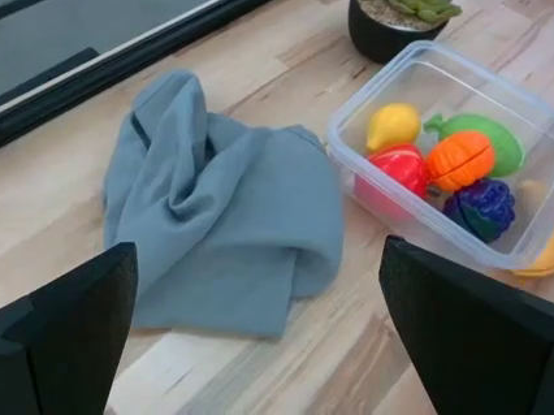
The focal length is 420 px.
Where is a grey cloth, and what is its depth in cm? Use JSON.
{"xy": [213, 207], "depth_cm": 28.0}
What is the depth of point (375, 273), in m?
0.34
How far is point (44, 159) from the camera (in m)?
0.38
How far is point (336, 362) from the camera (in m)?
0.30
